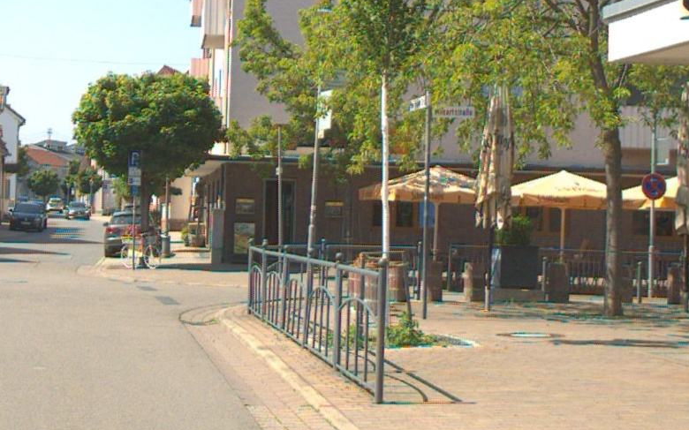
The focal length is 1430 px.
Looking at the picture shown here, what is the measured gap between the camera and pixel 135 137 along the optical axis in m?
36.9

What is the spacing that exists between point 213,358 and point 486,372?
115 inches

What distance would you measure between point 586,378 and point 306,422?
339 cm

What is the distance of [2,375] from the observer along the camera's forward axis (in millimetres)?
12538

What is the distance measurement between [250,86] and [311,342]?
2624cm

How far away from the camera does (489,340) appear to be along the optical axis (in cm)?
1538

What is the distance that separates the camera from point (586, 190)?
34.5m

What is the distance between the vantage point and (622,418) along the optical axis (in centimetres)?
1002

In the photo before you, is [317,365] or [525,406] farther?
[317,365]

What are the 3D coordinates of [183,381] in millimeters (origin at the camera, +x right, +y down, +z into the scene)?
(-1389, 1376, 12269)

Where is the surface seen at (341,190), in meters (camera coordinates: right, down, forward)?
(-0.11, -0.68, 40.74)

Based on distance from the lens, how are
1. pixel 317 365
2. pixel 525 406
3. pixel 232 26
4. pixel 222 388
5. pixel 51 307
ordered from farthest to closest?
pixel 232 26
pixel 51 307
pixel 317 365
pixel 222 388
pixel 525 406

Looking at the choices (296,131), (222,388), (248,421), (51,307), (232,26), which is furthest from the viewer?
(232,26)

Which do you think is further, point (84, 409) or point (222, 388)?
point (222, 388)

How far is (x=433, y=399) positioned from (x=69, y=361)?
4391 millimetres

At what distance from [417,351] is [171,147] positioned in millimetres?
23412

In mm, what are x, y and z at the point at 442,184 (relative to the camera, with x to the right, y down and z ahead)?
(2263, -695, 33826)

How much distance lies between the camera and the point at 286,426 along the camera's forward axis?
9504mm

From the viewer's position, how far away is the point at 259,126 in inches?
1391

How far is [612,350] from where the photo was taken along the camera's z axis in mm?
14758

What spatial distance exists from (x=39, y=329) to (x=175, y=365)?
14.7 feet

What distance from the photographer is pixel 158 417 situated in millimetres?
9879
